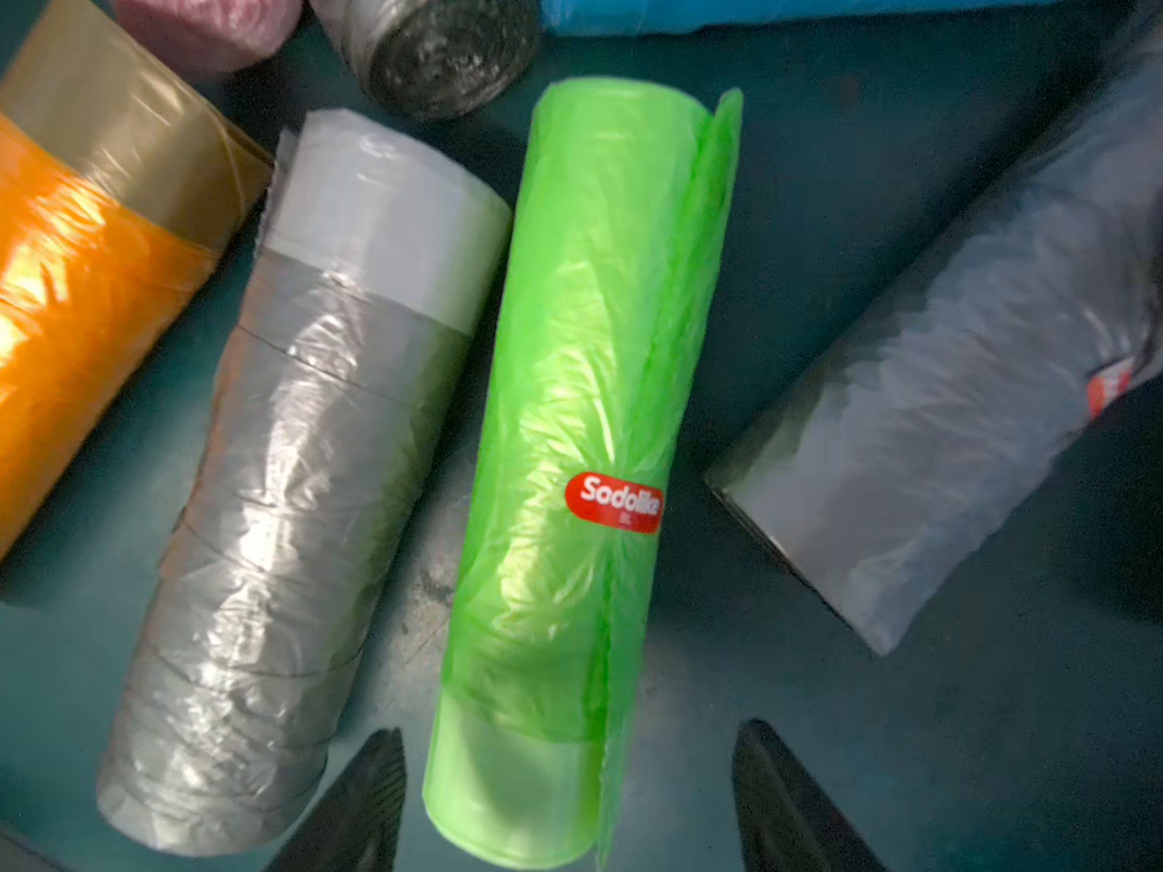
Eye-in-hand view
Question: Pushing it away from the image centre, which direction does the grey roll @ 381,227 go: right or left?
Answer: left

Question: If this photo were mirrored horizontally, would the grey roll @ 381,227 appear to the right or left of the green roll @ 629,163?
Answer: right

